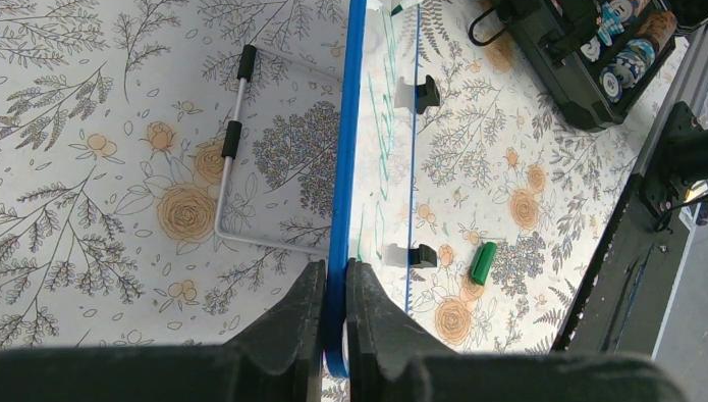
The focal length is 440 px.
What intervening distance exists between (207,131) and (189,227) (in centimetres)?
7.0

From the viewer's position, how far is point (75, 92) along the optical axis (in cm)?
27.8

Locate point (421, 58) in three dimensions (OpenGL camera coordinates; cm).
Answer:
(6.4, 13.6, -42.4)

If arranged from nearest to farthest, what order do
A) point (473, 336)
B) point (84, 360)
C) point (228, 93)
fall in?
point (84, 360) → point (228, 93) → point (473, 336)

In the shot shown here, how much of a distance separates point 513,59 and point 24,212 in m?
0.47

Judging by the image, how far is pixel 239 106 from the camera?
326 millimetres

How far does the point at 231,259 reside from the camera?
303 mm

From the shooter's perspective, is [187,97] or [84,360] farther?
[187,97]

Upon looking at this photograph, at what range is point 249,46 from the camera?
33.7 cm

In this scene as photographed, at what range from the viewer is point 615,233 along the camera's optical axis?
514 millimetres

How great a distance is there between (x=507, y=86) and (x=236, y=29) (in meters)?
0.29

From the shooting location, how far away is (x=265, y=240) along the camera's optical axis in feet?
1.03

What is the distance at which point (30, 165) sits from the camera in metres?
0.26

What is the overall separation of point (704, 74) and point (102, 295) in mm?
871

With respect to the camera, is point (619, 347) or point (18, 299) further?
point (619, 347)

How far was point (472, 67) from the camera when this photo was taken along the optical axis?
45.5cm

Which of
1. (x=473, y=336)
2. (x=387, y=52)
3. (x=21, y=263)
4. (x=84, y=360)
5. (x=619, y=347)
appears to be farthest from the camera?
(x=619, y=347)

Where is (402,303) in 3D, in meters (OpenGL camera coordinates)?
(0.040, -0.084, -0.355)

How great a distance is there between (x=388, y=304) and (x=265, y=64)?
0.29 meters

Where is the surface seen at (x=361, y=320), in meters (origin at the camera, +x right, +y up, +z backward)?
(0.001, -0.025, -0.092)

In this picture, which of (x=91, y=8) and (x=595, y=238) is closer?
(x=91, y=8)

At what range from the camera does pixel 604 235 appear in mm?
509

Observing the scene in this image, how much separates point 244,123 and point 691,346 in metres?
0.60
